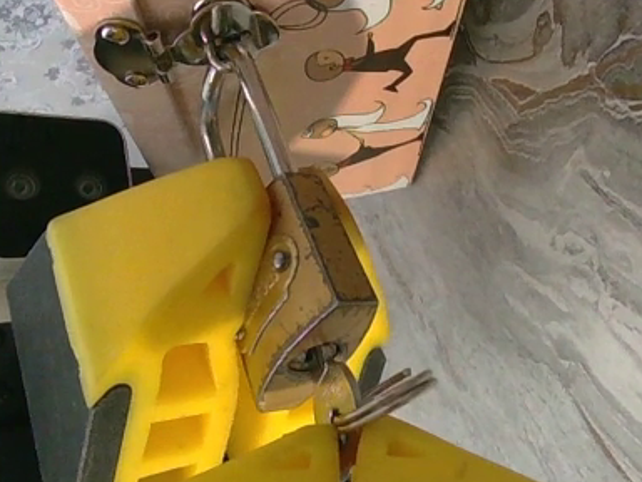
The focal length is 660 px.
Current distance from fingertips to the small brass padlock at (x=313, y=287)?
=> ~0.025 m
